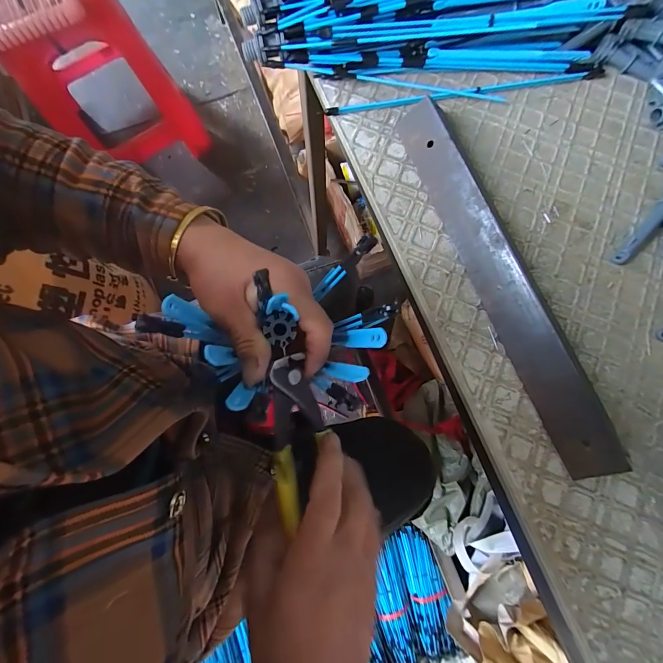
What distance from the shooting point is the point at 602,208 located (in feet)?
0.941

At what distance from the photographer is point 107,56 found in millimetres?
1091

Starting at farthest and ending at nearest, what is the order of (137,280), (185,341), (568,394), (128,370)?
1. (137,280)
2. (185,341)
3. (568,394)
4. (128,370)

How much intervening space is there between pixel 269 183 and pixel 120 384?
3.705 feet

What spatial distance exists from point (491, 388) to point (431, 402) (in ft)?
2.247

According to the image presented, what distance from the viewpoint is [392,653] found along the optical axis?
2.661ft

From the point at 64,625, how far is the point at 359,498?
155 millimetres

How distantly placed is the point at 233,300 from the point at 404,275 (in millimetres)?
140

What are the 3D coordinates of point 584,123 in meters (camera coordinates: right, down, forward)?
(0.230, -0.190, 0.304)

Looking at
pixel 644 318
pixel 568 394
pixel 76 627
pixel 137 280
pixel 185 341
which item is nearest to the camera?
pixel 76 627

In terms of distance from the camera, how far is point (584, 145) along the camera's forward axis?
299 millimetres

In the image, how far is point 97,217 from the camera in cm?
22.9

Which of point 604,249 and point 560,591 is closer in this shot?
point 560,591

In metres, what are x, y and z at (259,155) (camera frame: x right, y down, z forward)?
(-0.244, -0.593, 1.127)

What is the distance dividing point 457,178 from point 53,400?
0.305 m

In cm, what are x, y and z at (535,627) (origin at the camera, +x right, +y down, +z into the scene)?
(37.3, 54.0, 61.0)

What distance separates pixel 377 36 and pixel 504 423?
33.1cm

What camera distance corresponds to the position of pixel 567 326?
0.266 meters

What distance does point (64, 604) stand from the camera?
0.449ft

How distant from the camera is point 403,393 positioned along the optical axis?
0.955 meters

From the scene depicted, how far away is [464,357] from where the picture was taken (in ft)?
0.855

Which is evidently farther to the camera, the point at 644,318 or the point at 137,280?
the point at 137,280
